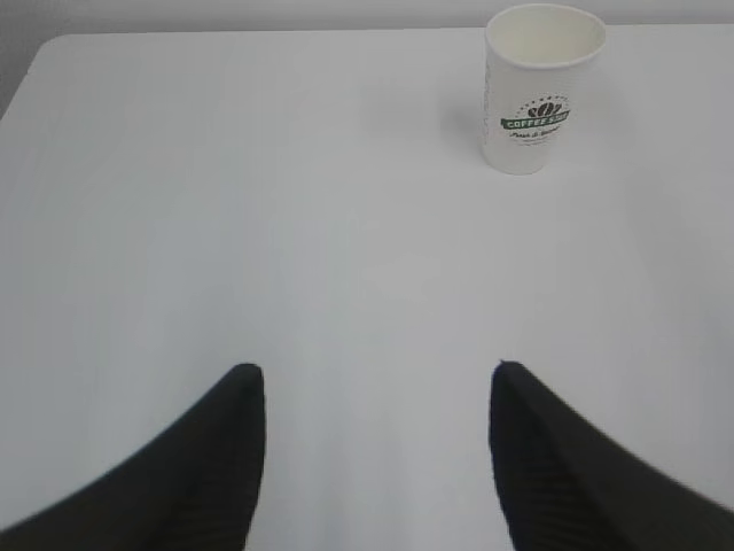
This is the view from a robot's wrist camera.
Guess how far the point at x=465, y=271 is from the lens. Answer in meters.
0.428 meters

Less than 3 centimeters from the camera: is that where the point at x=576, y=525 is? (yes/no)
no

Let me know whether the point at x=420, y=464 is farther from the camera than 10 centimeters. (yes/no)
yes

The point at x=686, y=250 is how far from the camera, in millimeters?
439 millimeters

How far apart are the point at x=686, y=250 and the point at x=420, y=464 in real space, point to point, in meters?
0.269 meters

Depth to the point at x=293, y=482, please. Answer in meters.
0.333 meters

